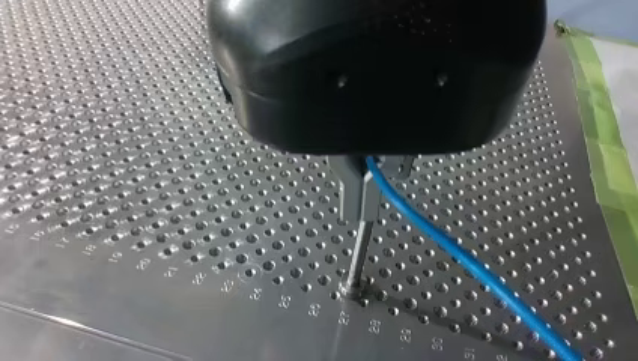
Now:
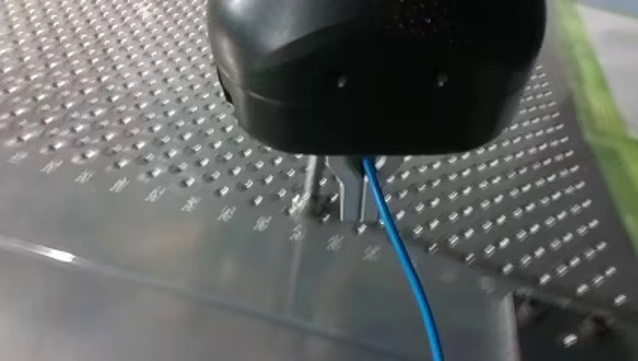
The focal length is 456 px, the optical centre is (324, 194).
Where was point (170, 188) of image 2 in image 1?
[238, 278]
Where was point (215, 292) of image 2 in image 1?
out of view
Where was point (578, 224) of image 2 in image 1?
[585, 295]
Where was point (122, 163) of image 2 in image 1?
[198, 255]
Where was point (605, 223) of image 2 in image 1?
[610, 292]
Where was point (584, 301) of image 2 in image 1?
out of view
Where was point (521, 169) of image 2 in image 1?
[536, 239]
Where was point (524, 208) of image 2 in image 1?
[537, 280]
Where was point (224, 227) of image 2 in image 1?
[284, 314]
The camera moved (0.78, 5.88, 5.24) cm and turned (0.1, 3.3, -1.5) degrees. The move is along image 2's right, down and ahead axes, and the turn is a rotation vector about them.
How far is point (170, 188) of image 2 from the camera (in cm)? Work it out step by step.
In image 1: (238, 278)
Lens distortion: small
Corrected for the turn = (238, 278) rotated by (-0.1, -3.3, 1.5) degrees = (208, 277)
Shift in y = 277 - 188 = 89 px
Pixels from centre = 277 - 194 = 83 px
Depth = (focal length · move down - pixels from centre · move ahead) / shift = (456 · 5.88 - 83 · 5.24) / 89 = (2681.28 - 434.92) / 89 = 2246.36 / 89 = 25.2 cm
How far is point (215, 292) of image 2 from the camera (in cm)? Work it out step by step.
In image 1: out of view, so can't triangulate
Depth ≈ 20.6 cm
